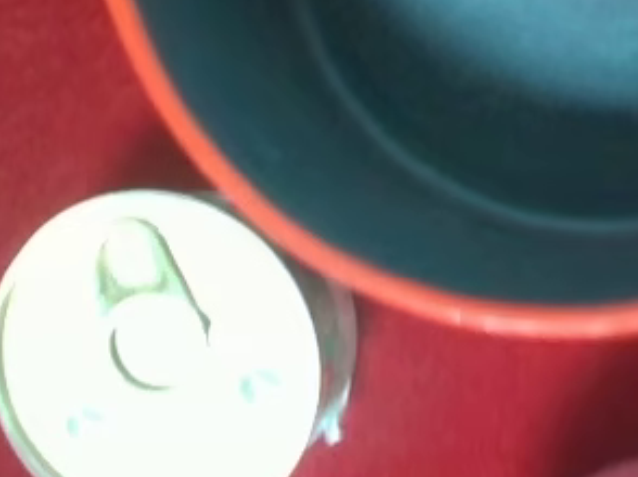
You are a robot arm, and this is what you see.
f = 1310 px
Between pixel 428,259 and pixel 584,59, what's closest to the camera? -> Pixel 428,259
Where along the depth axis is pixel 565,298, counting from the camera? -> About 20.1 centimeters
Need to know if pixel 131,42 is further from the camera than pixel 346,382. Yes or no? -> No
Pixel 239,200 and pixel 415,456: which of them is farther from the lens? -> Pixel 415,456
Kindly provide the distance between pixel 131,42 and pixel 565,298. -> About 7.7 centimeters
